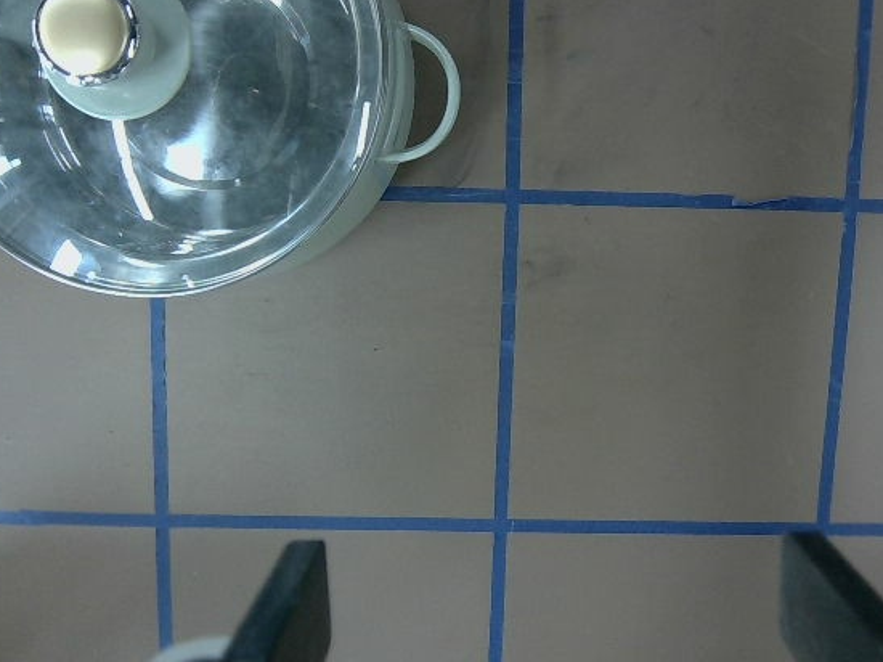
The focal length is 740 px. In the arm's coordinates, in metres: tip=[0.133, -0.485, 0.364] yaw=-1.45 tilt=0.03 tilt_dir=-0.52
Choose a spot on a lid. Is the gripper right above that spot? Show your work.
Lid: at (180, 47)
Spot straight below the gripper: (503, 323)
Offset right in the picture ≈ -0.149 m
Offset up in the picture ≈ 0.152 m
Picture right, in the arm's axes = (cos(yaw), sin(yaw)) = (cos(-1.45), sin(-1.45)) = (0.121, -0.993)
Picture up, in the arm's axes = (-sin(yaw), cos(yaw)) = (0.993, 0.121)
Move = offset right × picture right + offset up × picture up = -0.149 × (0.121, -0.993) + 0.152 × (0.993, 0.121) = (0.133, 0.166) m
Target = tip + move = (0.133, -0.485) + (0.133, 0.166) = (0.266, -0.319) m
Distance to move = √(0.133² + 0.166²) = 0.213 m
Lined up (within 0.02 m)? 0.213 ≥ 0.02, so no
